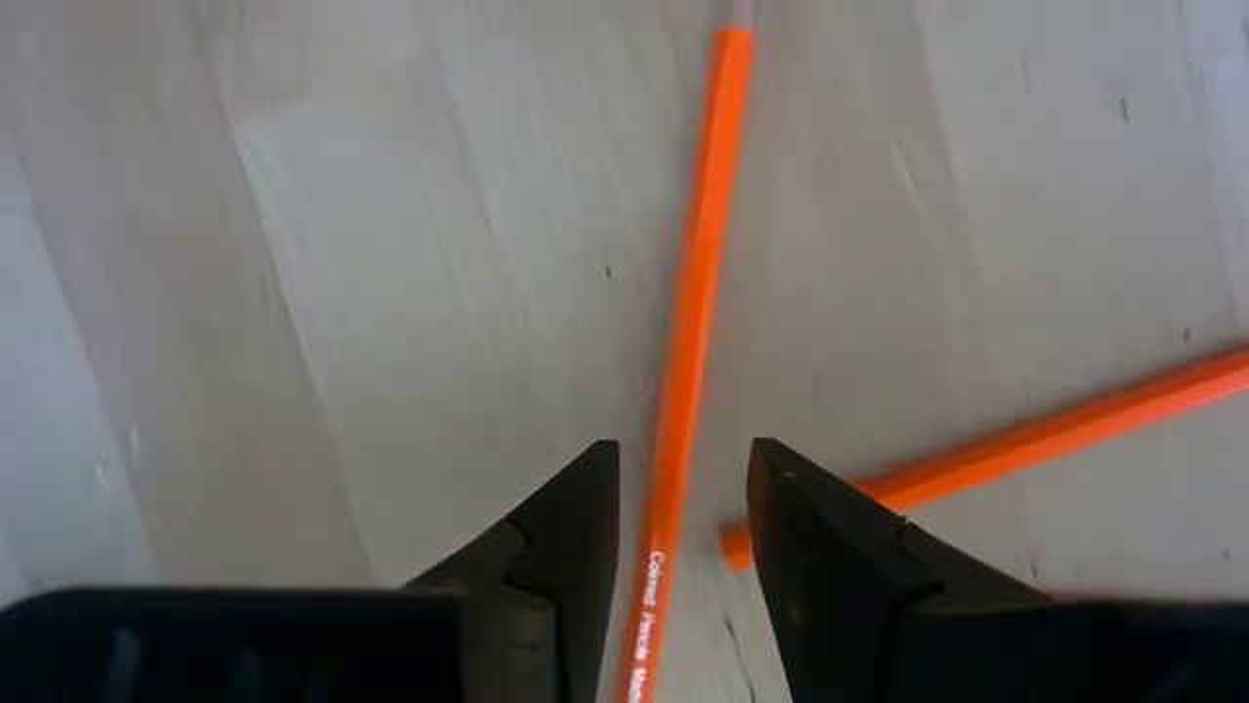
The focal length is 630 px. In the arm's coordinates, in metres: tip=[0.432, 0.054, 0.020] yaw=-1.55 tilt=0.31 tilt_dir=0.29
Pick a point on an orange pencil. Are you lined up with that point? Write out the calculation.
Orange pencil: pixel (687, 372)
Where the gripper would land: (688, 447)
Gap right in the image: about 0.000 m
Gap up in the image: about 0.015 m
Image right, in the arm's axes = (cos(yaw), sin(yaw)) = (cos(-1.55), sin(-1.55)) = (0.021, -1.000)
Image up, in the arm's axes = (-sin(yaw), cos(yaw)) = (1.000, 0.021)
Move = gap right * image right + gap up * image up = 0.000 * (0.021, -1.000) + 0.015 * (1.000, 0.021) = (0.015, 0.000) m
New position = tip + move = (0.432, 0.054) + (0.015, 0.000) = (0.447, 0.054) m
Length of the move = sqrt(0.015^2 + 0.000^2) = 0.015 m
Lined up (within 0.02 m)? 0.015 < 0.02, so yes
